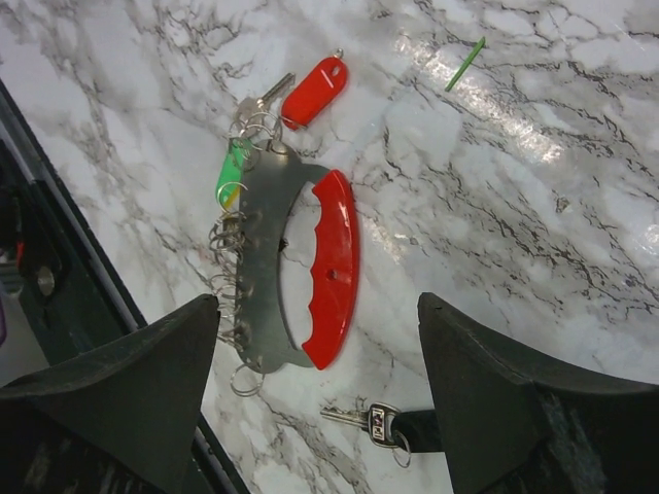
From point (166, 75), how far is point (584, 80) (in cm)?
27.3

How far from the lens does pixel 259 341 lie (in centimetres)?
26.6

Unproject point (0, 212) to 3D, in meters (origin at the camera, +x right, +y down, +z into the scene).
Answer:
(-0.328, -0.036, 0.395)

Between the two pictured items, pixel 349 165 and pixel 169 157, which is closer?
pixel 349 165

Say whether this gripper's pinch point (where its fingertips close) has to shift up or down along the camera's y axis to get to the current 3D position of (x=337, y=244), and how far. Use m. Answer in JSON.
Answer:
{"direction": "up", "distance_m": 0.022}

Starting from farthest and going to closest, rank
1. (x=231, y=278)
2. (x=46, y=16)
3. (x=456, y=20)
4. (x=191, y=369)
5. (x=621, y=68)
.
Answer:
(x=46, y=16) > (x=231, y=278) > (x=456, y=20) > (x=621, y=68) > (x=191, y=369)

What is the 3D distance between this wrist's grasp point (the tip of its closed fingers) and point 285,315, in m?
0.115

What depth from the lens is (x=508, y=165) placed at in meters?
0.186

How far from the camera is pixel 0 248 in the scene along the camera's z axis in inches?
16.49

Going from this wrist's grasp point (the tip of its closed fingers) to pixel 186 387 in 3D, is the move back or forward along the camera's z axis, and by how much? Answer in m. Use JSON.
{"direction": "back", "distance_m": 0.033}

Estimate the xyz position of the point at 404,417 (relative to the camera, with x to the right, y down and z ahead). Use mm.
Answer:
(39, 91, 218)

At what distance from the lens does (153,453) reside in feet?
0.310

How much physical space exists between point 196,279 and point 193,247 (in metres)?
0.024

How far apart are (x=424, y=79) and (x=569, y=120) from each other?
0.070 m

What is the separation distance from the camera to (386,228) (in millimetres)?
219

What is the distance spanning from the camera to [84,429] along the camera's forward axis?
0.069 metres

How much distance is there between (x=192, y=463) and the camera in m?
0.320

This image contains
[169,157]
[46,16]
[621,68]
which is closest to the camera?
[621,68]

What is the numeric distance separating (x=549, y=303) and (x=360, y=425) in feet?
0.412

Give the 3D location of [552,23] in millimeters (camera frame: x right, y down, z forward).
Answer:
(95, -98, 173)

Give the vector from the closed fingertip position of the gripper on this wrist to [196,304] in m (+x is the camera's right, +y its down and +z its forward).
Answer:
(-0.038, -0.002, -0.018)

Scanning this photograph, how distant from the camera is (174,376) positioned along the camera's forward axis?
0.107 m

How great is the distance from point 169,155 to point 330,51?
15.0 cm

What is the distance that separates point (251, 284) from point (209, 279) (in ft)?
0.147

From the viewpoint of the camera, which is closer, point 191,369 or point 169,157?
point 191,369

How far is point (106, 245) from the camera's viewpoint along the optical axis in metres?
0.358

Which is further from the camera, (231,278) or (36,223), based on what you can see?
(36,223)
